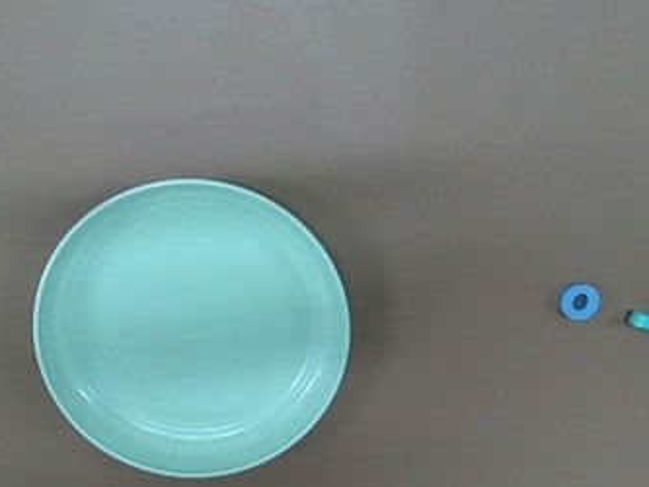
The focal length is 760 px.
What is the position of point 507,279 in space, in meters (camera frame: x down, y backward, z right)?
(0.024, -0.507, 0.118)

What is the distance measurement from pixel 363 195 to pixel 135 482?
25.2cm

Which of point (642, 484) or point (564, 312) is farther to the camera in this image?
point (642, 484)

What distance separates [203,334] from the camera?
1.609 feet

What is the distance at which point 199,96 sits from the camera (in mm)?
463

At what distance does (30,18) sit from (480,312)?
0.340 metres

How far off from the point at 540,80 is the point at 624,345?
0.187 meters

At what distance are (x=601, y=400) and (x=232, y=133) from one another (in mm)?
308

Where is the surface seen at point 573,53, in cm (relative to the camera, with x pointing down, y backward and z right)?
(-11.6, -48.0, 15.1)

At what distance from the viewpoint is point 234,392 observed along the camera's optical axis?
500mm

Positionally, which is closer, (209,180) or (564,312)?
(209,180)

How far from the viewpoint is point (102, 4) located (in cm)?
44.5

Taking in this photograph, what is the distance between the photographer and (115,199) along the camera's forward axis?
0.445m

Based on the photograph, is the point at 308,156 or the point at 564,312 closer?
the point at 308,156

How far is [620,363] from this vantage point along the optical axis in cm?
52.8

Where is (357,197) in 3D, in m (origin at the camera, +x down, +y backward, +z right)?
(-0.029, -0.486, 0.020)

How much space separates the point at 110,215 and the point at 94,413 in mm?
134

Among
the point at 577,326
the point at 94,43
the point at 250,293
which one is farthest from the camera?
the point at 577,326

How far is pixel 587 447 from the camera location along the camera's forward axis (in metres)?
0.540

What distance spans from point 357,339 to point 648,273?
0.195 meters

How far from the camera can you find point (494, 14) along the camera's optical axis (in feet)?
1.543

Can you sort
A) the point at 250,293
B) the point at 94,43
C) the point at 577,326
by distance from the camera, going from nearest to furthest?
the point at 94,43, the point at 250,293, the point at 577,326

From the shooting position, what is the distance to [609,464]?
21.43 inches
